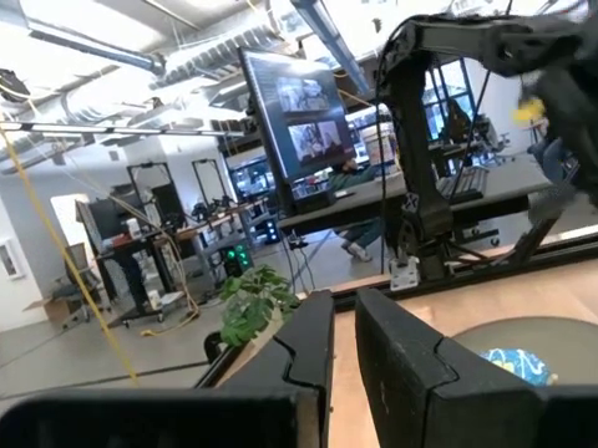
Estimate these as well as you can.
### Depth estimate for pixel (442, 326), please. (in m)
0.60 meters

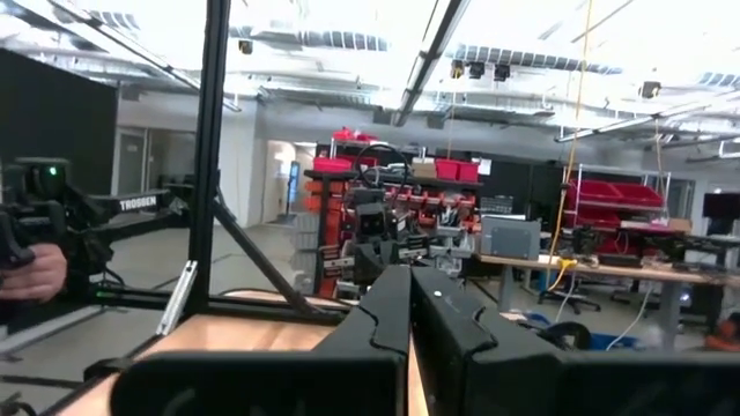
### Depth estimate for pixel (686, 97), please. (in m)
4.21 meters

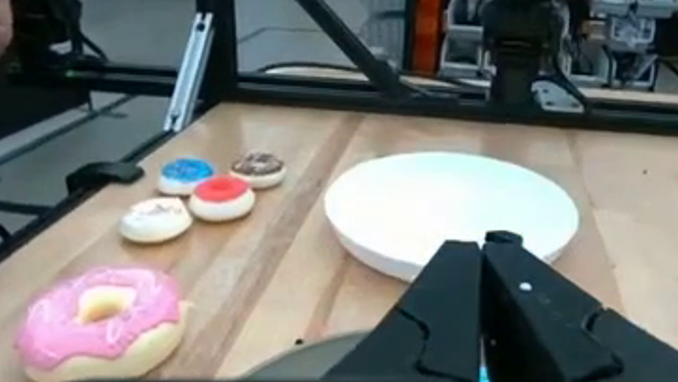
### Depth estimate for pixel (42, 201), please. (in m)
2.34 meters

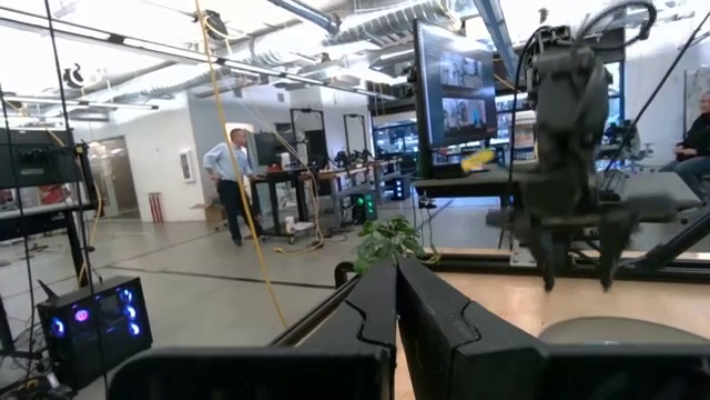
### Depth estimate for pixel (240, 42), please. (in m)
5.11 meters

